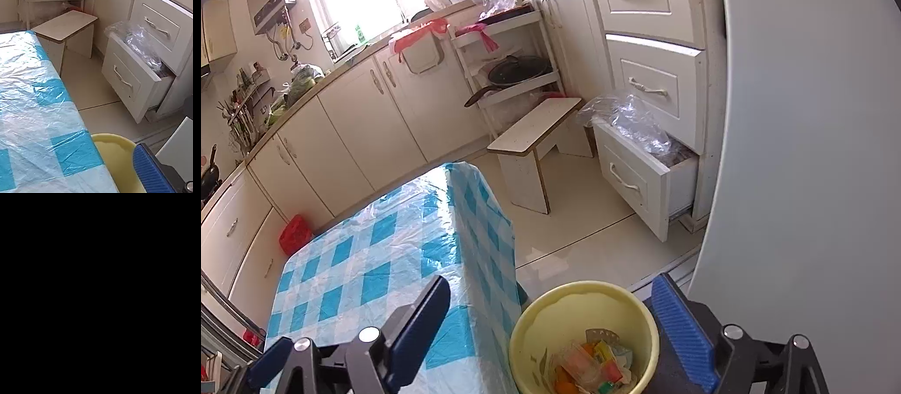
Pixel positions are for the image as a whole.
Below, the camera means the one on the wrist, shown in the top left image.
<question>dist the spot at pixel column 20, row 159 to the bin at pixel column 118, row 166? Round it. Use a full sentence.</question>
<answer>The distance from the spot at pixel column 20, row 159 to the bin at pixel column 118, row 166 is 37 cm.</answer>
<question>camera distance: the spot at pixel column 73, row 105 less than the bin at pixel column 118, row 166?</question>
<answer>yes</answer>
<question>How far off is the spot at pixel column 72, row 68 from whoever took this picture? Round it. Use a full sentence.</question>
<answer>The spot at pixel column 72, row 68 is at a depth of 106 cm.</answer>
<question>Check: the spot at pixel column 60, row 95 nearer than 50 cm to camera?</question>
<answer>yes</answer>
